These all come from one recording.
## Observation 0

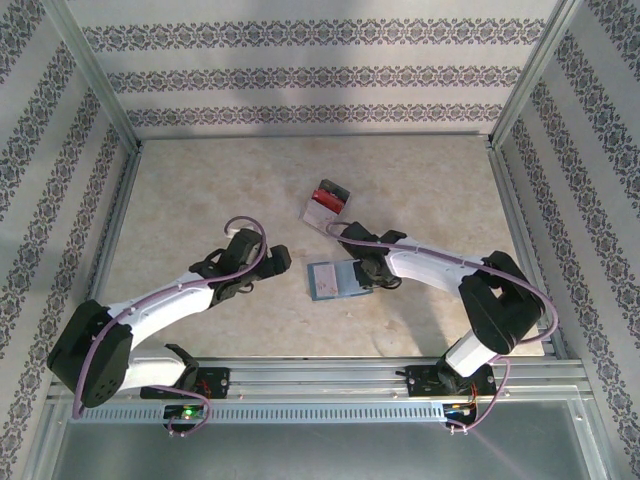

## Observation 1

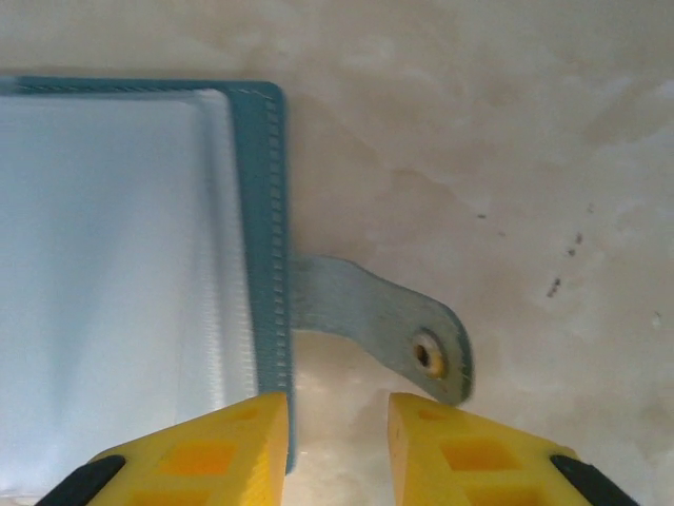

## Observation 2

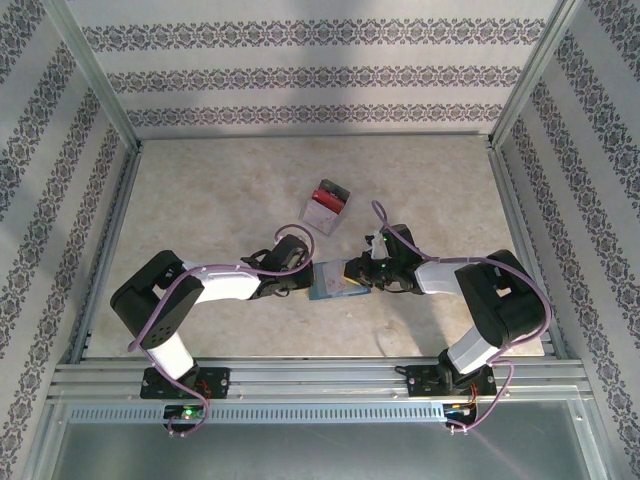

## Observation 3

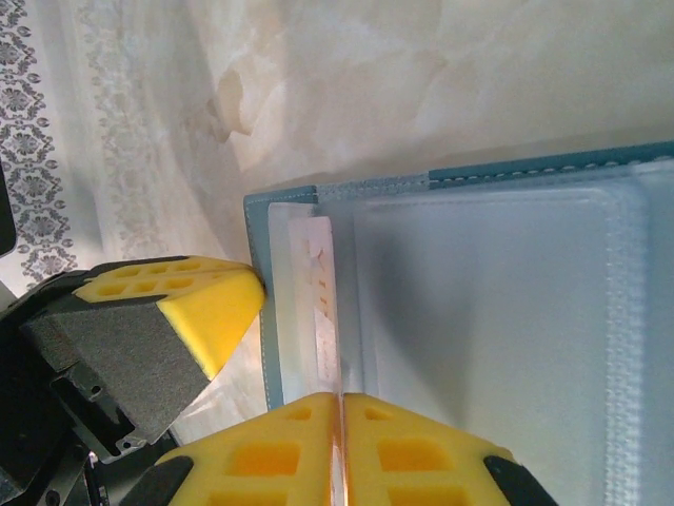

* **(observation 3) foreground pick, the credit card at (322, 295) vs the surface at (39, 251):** the credit card at (322, 295)
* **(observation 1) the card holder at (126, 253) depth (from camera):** 10 cm
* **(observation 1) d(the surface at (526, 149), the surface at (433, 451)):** 9 cm
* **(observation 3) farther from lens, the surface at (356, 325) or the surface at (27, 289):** the surface at (27, 289)
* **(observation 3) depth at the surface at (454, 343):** 9 cm
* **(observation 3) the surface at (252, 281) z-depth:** 16 cm
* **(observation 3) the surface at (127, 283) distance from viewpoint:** 15 cm
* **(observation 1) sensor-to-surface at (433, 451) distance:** 7 cm
